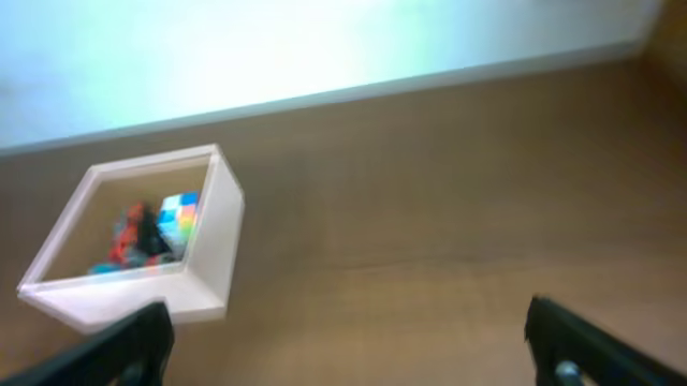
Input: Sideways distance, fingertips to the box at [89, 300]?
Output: 28.2 cm to the left.
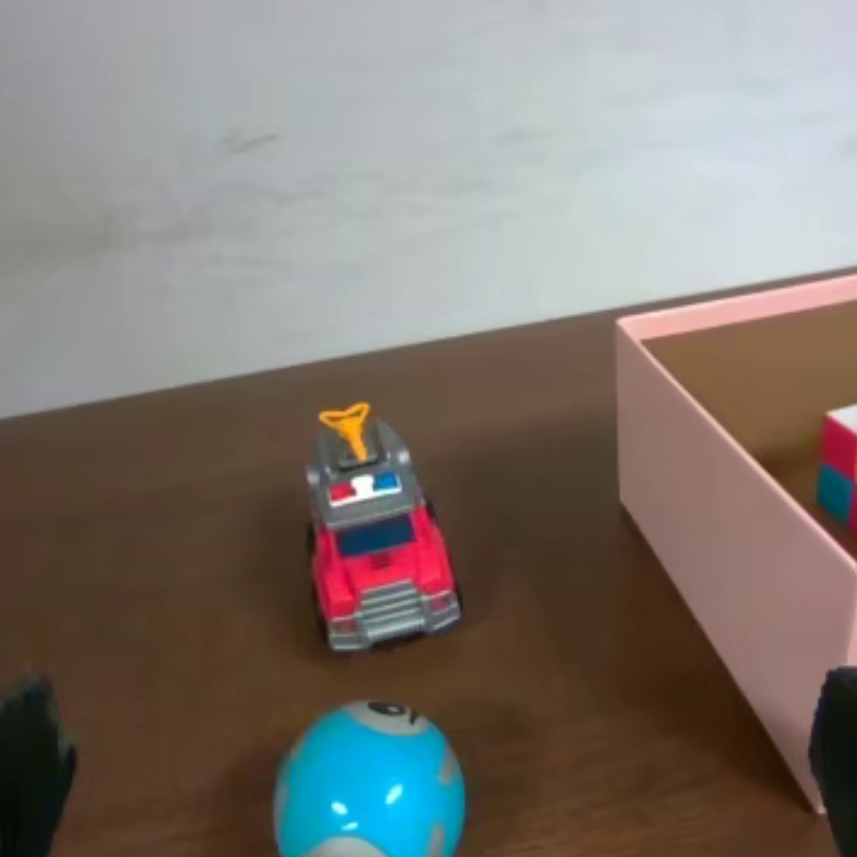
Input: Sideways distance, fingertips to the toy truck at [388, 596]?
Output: 2.4 cm to the left.
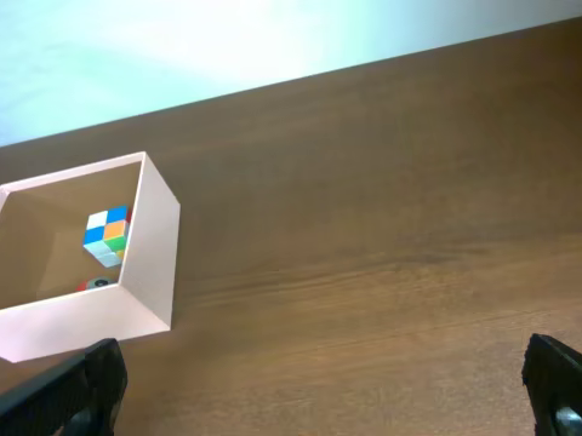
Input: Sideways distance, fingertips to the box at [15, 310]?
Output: 27.5 cm to the left.
